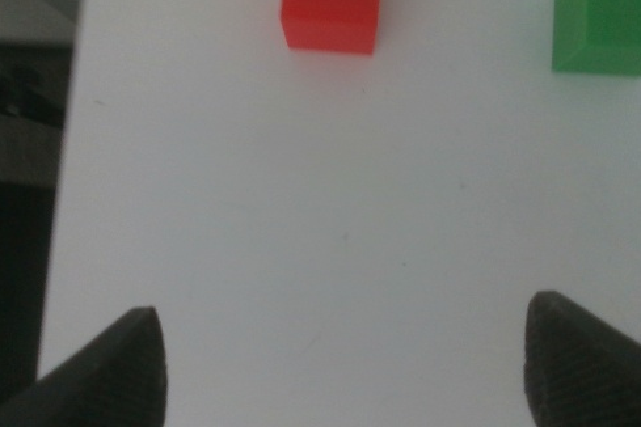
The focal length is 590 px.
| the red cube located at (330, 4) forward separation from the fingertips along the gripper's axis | 8 in |
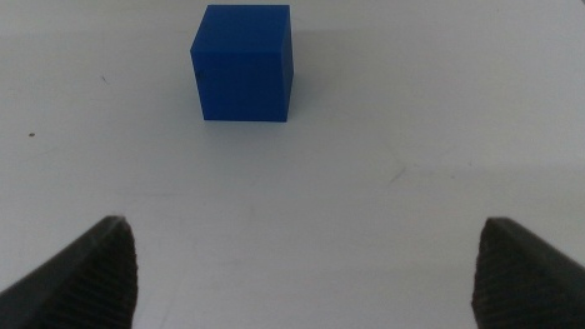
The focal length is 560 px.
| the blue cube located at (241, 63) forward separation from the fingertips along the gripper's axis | 8 in |
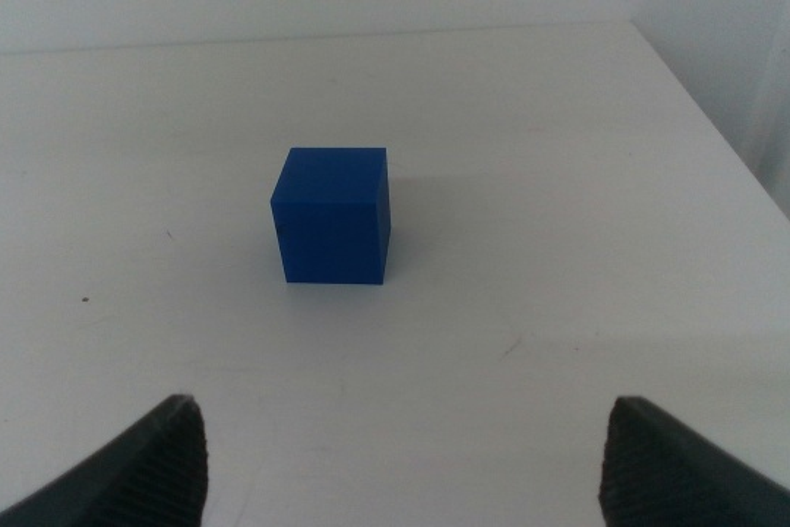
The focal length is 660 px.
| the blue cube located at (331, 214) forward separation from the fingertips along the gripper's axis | 8 in |
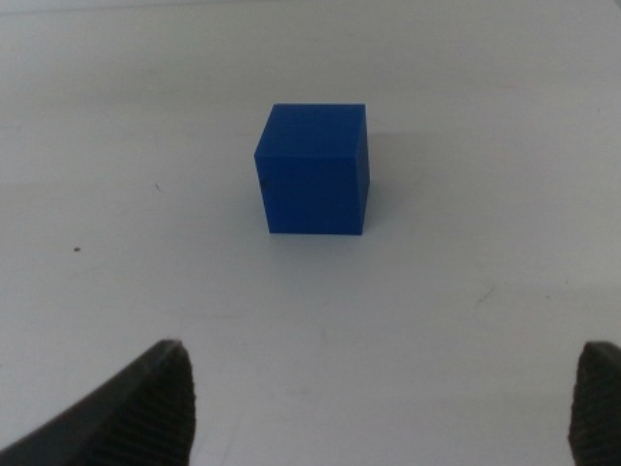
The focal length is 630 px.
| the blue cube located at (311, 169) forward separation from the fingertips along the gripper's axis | 8 in |
